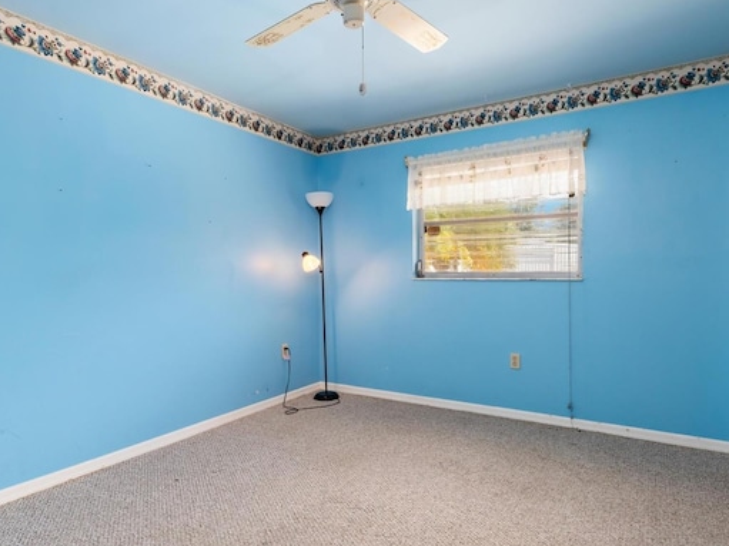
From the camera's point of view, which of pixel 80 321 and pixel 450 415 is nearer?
pixel 80 321

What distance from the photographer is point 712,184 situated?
2551 mm

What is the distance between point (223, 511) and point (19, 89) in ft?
7.37

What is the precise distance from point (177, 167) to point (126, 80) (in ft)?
1.82

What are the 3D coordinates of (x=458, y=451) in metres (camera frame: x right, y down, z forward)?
(0.57, 1.07, 2.67)

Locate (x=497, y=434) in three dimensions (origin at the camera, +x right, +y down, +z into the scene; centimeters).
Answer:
(88, 107, 292)

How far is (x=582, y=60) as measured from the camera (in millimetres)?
2580

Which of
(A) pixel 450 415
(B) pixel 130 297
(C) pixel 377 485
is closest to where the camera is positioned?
(C) pixel 377 485

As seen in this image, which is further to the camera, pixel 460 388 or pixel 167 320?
pixel 460 388

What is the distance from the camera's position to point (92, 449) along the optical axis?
2534mm

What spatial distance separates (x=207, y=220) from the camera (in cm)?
320

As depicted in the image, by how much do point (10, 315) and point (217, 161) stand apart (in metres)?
1.57

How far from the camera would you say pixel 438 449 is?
8.85ft

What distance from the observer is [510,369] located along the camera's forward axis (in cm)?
326

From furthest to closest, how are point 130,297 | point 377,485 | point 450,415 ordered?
point 450,415
point 130,297
point 377,485

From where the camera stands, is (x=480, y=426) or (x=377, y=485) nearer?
(x=377, y=485)

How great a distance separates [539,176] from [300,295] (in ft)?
7.17

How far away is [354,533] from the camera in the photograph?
6.09 feet

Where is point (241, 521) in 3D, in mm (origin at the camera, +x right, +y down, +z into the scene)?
(-532, 1087, 1988)

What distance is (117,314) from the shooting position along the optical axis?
2.67 meters

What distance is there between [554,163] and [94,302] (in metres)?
2.98

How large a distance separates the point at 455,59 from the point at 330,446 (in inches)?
95.8

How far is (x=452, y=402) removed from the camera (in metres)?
3.51
